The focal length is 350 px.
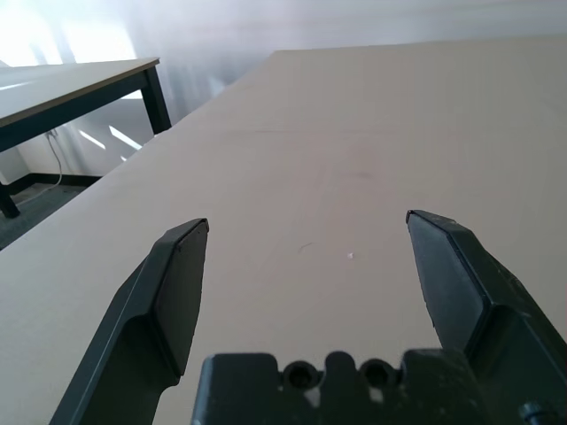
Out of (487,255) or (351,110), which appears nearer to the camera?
(487,255)

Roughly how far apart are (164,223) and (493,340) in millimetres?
264

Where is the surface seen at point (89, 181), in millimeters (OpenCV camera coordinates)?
(-1220, -206, 2202)

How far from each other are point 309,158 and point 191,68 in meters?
1.367

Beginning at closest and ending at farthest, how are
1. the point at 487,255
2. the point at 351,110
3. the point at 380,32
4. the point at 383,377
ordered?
the point at 383,377 → the point at 487,255 → the point at 351,110 → the point at 380,32

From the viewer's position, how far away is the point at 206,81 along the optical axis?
1546 millimetres

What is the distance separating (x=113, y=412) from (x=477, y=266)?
0.085 m

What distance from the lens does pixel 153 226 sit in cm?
29.3

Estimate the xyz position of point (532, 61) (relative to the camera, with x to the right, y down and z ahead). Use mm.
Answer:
(430, -264, 604)

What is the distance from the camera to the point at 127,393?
0.072m

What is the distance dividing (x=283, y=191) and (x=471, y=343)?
249mm

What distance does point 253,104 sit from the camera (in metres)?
0.568

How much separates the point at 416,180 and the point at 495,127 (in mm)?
155

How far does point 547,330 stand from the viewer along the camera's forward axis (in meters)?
0.068

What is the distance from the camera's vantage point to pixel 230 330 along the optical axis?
195mm

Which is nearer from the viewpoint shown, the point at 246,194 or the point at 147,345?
the point at 147,345

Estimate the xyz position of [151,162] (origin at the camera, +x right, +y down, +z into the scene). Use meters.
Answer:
(-0.156, -0.061, 0.413)

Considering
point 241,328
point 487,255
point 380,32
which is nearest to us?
point 487,255

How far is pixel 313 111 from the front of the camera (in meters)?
0.507

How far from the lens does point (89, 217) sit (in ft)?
1.045

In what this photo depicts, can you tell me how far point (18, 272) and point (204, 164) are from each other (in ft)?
0.647

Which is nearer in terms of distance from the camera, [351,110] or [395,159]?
[395,159]

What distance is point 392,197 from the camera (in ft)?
0.966
